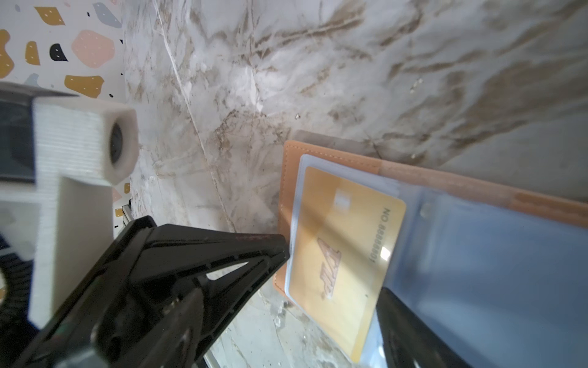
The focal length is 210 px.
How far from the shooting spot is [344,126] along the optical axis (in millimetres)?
110

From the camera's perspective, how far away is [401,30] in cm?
8.8

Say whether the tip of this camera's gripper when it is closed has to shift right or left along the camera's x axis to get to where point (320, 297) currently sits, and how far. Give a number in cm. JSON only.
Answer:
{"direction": "right", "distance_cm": 1.8}

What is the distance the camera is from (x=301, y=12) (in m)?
0.119

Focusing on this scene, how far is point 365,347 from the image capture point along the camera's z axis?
102 millimetres

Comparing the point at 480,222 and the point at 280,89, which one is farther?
the point at 280,89

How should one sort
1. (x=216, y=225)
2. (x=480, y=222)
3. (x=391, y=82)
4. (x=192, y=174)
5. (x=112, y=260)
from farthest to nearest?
(x=192, y=174)
(x=216, y=225)
(x=112, y=260)
(x=391, y=82)
(x=480, y=222)

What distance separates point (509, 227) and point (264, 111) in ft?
0.444

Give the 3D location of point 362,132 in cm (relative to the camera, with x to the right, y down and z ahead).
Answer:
(3.6, -2.3, 10.4)

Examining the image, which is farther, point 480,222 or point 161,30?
point 161,30

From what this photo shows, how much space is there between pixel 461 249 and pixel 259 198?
12.4 cm

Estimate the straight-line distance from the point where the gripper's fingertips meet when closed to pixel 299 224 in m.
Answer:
0.041

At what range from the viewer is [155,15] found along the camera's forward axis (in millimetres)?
252

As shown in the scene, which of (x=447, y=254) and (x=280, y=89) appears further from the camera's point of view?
(x=280, y=89)

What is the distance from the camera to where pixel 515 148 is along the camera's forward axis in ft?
0.232

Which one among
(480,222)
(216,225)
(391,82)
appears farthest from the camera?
(216,225)

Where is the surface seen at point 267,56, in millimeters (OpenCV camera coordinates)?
(-16, -80, 140)

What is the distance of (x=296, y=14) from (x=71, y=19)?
470mm

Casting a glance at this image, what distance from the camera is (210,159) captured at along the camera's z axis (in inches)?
8.08

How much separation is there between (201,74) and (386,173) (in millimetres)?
191

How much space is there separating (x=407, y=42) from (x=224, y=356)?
30.9 centimetres

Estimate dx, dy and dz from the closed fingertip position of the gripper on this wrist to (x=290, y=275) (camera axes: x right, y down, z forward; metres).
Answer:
(0.001, 0.008, 0.044)

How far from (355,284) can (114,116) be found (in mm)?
129

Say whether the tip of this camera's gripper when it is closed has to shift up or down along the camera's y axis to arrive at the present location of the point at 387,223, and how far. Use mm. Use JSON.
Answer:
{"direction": "up", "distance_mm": 34}

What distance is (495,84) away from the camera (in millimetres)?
72

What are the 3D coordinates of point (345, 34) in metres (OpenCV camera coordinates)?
(0.028, -0.070, 0.104)

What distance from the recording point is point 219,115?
186 mm
